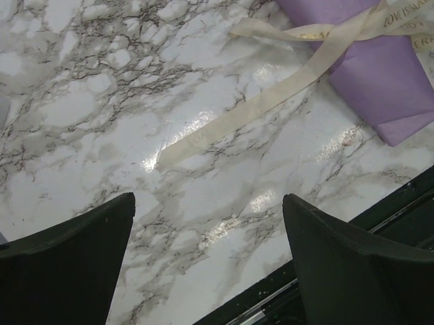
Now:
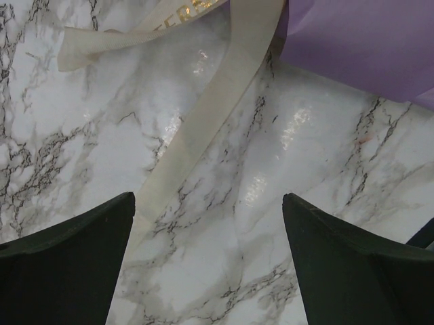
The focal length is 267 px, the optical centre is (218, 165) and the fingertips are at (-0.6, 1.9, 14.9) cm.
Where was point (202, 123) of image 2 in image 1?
[271, 97]
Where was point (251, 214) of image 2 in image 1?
[271, 163]
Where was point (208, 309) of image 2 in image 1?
[208, 226]
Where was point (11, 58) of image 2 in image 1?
[191, 18]
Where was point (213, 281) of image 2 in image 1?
[224, 204]
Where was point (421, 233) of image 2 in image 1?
[361, 217]
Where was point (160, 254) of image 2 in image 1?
[200, 169]
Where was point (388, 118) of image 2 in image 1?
[362, 137]
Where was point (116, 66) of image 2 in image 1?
[243, 48]
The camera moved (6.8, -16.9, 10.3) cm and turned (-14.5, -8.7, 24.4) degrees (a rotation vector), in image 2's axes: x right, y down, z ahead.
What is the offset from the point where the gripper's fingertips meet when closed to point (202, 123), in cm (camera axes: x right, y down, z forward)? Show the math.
Match in image 1: (271, 97)
Lens distortion: small
Without the rotation = (271, 97) rotated by (14.5, 8.7, -24.4) degrees = (268, -12)
Parallax in y = -12 − 123 = -135 px
Pixels from centre = -12 − 165 = -177 px
Depth = (focal length × move down − pixels from centre × move ahead) ÷ parallax = (267 × (-16.9) − (-177) × 10.3) ÷ (-135) = (-4512.3 − (-1823.1)) ÷ (-135) = -2689.2 ÷ (-135) = 19.9 cm
Right of the camera = (x − centre x) × depth ÷ focal length = (202 − 218) × 19.9 ÷ 267 = -1.2 cm
Down from the camera = (y − centre y) × depth ÷ focal length = (123 − 165) × 19.9 ÷ 267 = -3.1 cm
Offset = (right, down, depth) − fingertips = (-1.2, -3.1, 19.9) − (-0.6, 1.9, 14.9) = (-0.6, -5.0, 5.0) cm
Would closing now pinch that exact spot? no
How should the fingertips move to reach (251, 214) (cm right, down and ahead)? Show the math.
Match in image 1: (271, 163)
Lens distortion: small
Without the rotation = (271, 163) rotated by (14.5, 8.7, -24.4) degrees = (296, 61)
Parallax in y = 61 − 214 = -153 px
Pixels from centre = 61 − 165 = -104 px
Depth = (focal length × move down − pixels from centre × move ahead) ÷ parallax = (267 × (-16.9) − (-104) × 10.3) ÷ (-153) = (-4512.3 − (-1071.2)) ÷ (-153) = -3441.1 ÷ (-153) = 22.5 cm
Right of the camera = (x − centre x) × depth ÷ focal length = (251 − 218) × 22.5 ÷ 267 = 2.8 cm
Down from the camera = (y − centre y) × depth ÷ focal length = (214 − 165) × 22.5 ÷ 267 = 4.1 cm
Offset = (right, down, depth) − fingertips = (2.8, 4.1, 22.5) − (-0.6, 1.9, 14.9) = (3.4, 2.2, 7.6) cm
Would closing now pinch that exact spot? no
